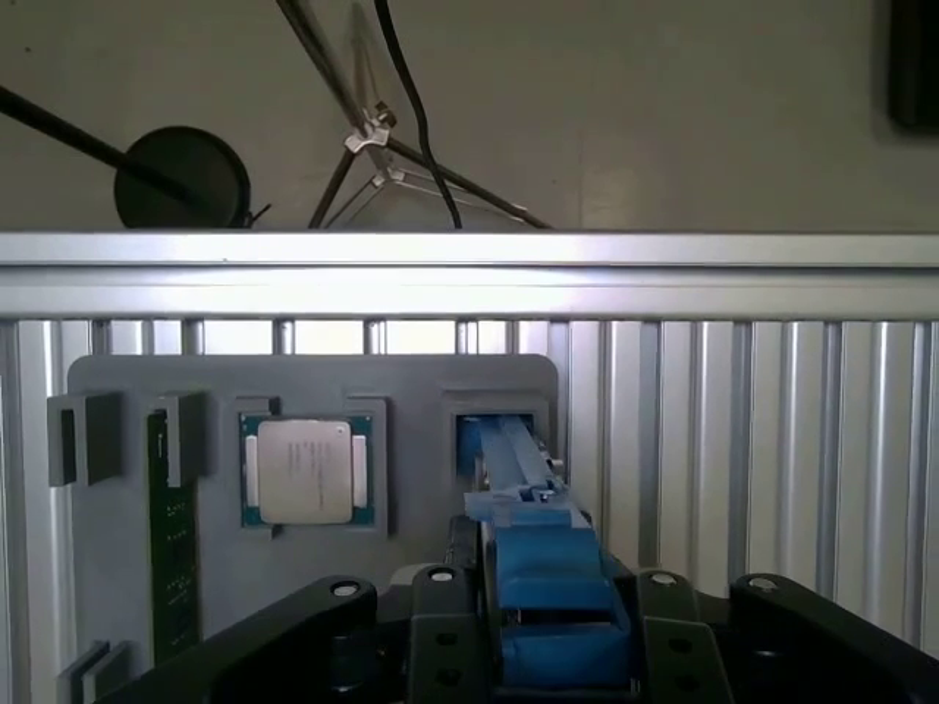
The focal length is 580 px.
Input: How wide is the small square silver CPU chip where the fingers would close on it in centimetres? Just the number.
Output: 3.9
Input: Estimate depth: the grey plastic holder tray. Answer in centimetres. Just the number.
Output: 24.5
